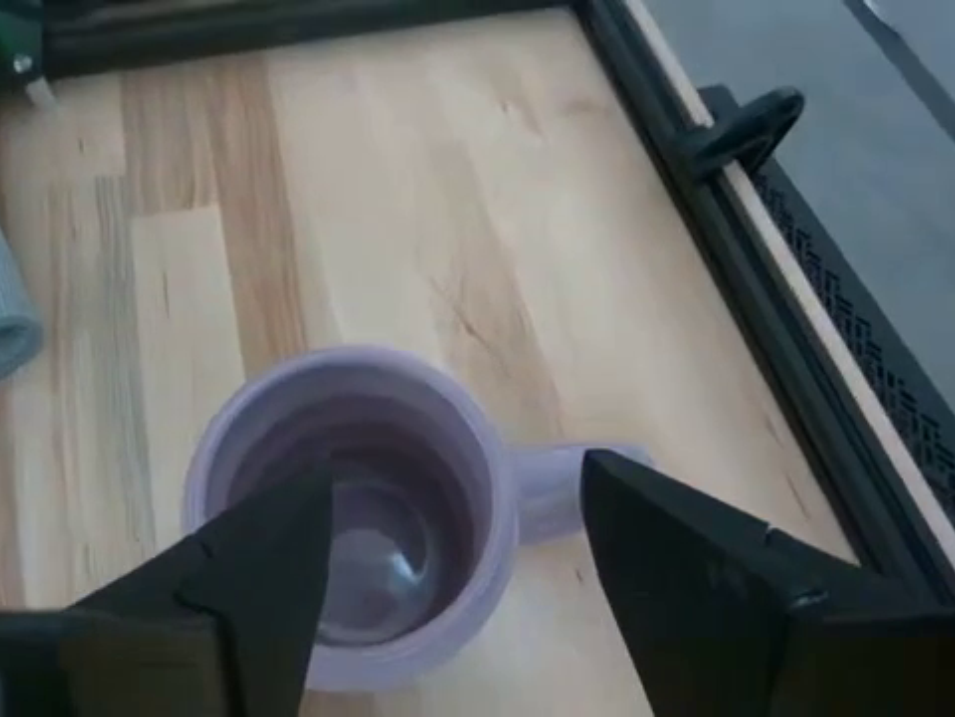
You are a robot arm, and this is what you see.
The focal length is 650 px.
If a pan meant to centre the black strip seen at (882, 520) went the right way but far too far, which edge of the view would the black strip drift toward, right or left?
Left
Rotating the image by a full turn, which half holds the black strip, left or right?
Right
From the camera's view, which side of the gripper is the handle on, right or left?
Right
